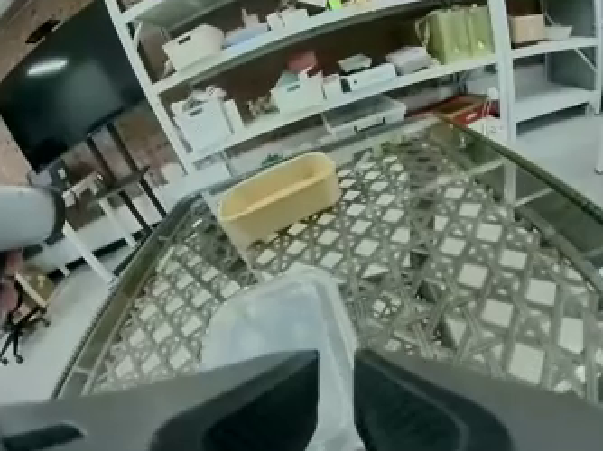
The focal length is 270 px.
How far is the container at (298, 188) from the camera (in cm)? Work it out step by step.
True span ≈ 15.5 cm
Opposite edges: (223, 223), (334, 171)
Span in pixels = √((334 - 223)² + (223 - 171)²) = 123 px
Depth = focal length · true span / span in pixels = 270 · 15.5 / 123 = 34.0 cm
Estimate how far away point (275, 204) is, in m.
0.330
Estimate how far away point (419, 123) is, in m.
0.535
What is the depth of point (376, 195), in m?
0.379
